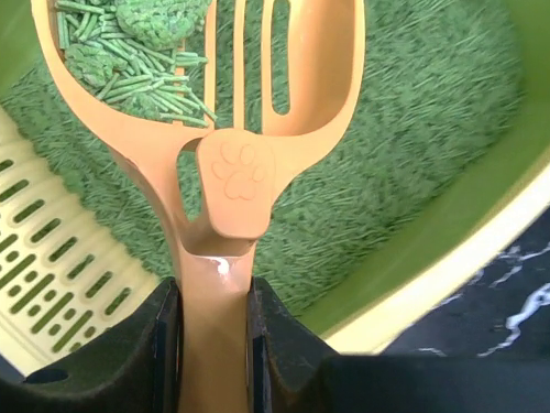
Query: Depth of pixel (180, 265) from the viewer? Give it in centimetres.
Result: 12.3
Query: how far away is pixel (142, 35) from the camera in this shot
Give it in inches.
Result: 5.7
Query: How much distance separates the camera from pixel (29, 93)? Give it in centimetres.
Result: 29.0
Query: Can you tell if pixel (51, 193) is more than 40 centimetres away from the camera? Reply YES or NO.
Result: NO
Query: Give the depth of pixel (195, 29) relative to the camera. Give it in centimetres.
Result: 15.6
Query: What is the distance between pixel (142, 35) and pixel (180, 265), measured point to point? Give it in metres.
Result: 0.073
